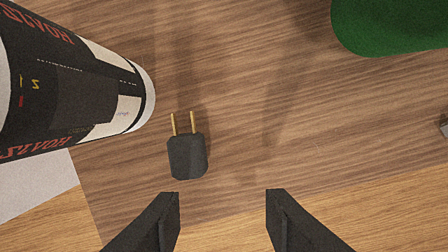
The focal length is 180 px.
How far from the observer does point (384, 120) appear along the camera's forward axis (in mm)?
129

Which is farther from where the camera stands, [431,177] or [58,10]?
[431,177]

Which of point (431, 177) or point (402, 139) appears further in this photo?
point (431, 177)

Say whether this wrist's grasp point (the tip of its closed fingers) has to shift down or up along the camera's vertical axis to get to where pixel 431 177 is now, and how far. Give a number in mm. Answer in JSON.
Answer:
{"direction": "down", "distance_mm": 209}

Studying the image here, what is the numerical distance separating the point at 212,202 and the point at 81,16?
16.5 cm

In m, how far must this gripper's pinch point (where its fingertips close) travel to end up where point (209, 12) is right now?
0.128

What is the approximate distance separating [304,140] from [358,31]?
2.91 inches

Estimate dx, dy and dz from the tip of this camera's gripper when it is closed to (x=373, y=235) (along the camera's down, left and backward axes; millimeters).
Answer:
(509, -760, -798)

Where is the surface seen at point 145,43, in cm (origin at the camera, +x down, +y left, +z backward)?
(-5.9, 5.6, -12.6)

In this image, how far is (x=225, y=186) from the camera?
5.34 inches

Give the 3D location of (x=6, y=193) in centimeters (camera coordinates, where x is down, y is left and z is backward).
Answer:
(12.6, 41.1, -33.4)

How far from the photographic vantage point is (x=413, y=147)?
0.131m

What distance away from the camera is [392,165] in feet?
0.433

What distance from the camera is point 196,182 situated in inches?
5.34

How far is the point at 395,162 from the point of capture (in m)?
0.132

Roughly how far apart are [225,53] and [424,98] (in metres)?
0.146

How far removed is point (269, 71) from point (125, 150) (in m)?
0.121

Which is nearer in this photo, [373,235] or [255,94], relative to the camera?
[255,94]

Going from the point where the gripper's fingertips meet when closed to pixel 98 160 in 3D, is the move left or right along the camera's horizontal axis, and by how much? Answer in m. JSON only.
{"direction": "left", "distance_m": 0.095}

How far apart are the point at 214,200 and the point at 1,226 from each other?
4.803 ft

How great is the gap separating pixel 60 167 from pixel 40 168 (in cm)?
4.6

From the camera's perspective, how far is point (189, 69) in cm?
12.7

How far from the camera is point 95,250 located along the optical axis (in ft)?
3.030

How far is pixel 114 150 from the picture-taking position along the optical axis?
0.439 ft

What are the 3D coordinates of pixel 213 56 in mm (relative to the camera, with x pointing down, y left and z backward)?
(-50, 8, -126)
